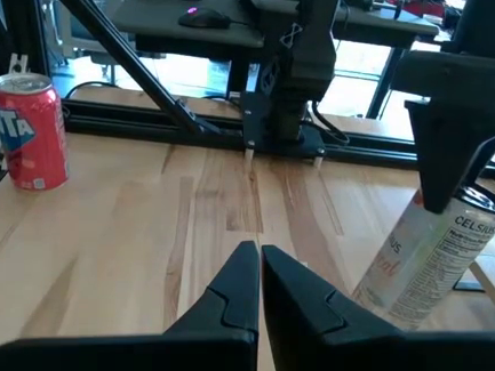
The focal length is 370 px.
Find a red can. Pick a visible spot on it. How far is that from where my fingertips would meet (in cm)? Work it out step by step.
Where the fingertips would meet: at (268, 258), depth ≈ 10.9 cm
Red can: at (25, 98), depth ≈ 37.0 cm
Forward = object depth - fingertip depth = 37.0 - 10.9 = 26.1 cm
Right of the fingertips ≈ -21.9 cm
Down from the fingertips ≈ -11.6 cm
Straight-line distance = √(forward² + right² + down²) = √(26.1² + (-21.9)² + (-11.6)²) = 36.0 cm
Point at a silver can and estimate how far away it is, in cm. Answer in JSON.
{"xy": [434, 243], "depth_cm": 22.8}
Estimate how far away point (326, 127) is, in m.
0.653
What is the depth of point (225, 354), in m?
0.034
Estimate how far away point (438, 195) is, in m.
0.230
